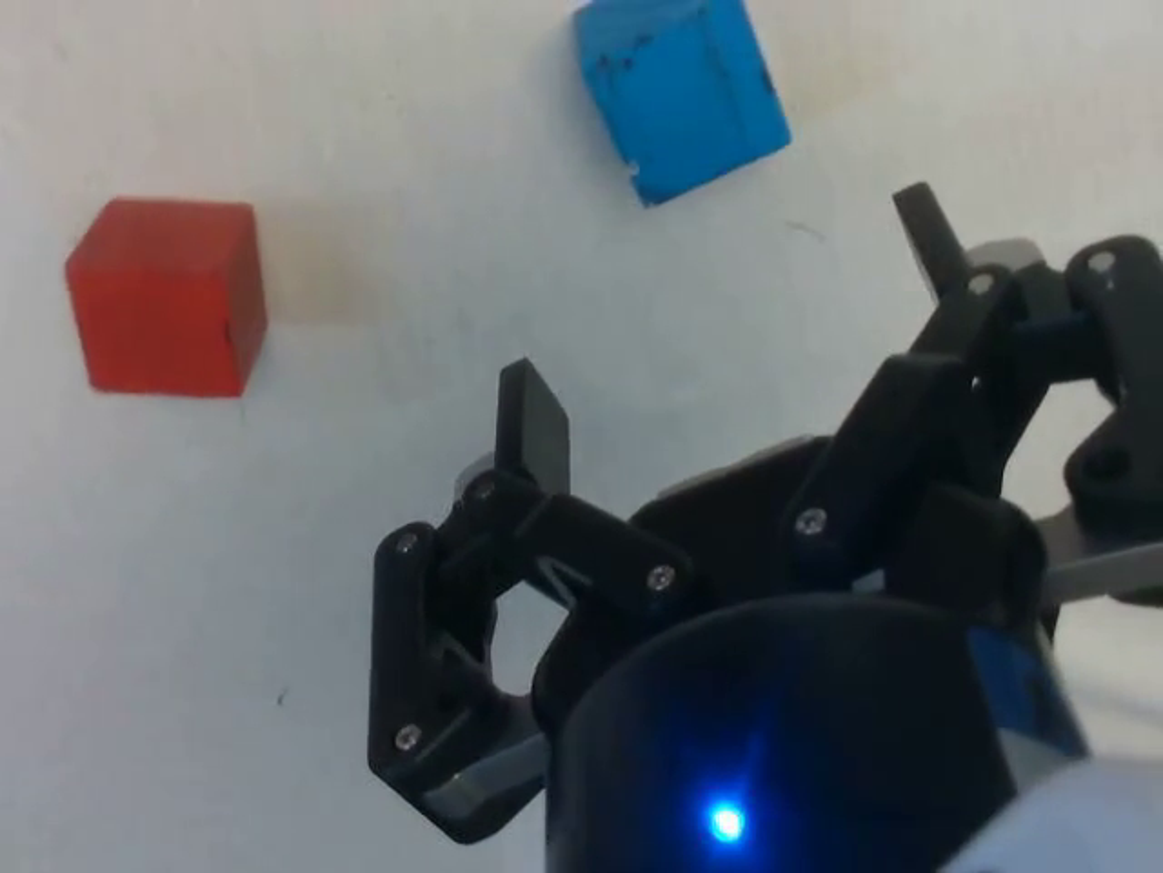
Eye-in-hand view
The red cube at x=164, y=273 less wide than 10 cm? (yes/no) yes
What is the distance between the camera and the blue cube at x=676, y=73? Maybe 31.4 cm.
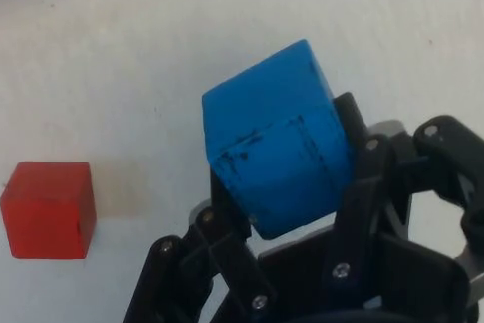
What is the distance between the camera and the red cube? Maybe 38.3 cm.
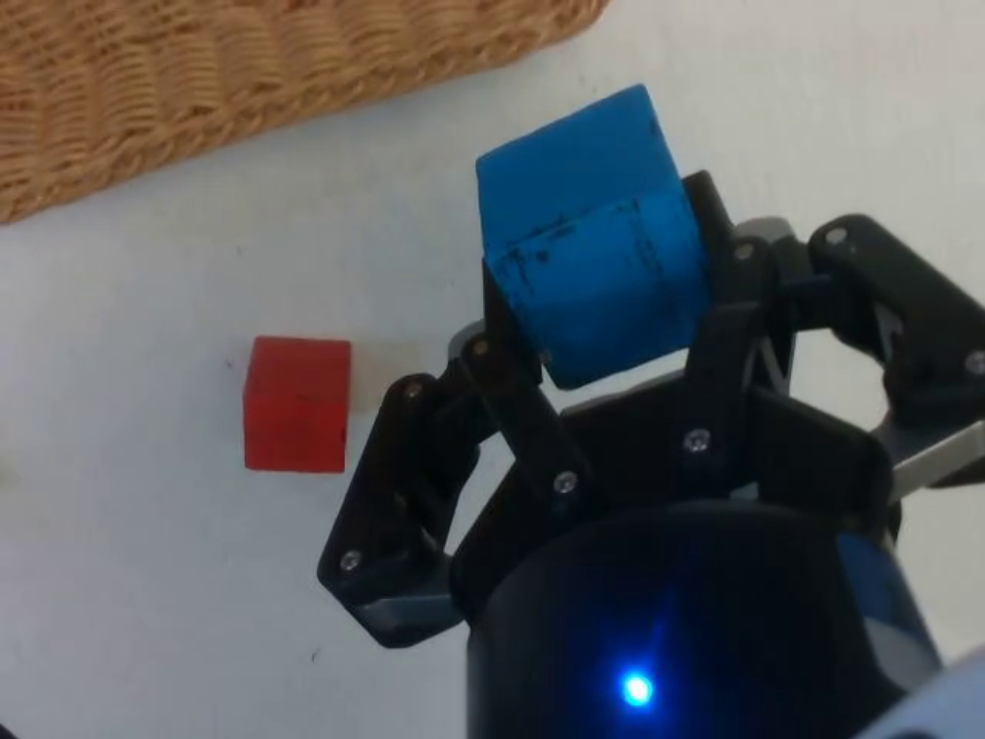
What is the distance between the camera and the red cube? Maybe 44.3 cm.
